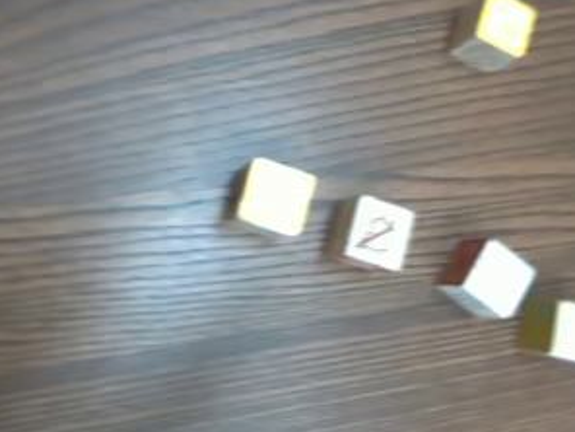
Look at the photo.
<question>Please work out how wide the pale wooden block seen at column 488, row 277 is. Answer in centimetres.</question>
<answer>I'd put it at 4.1 centimetres.</answer>
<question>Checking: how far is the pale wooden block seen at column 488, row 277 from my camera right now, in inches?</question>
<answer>That's 12.5 inches.</answer>
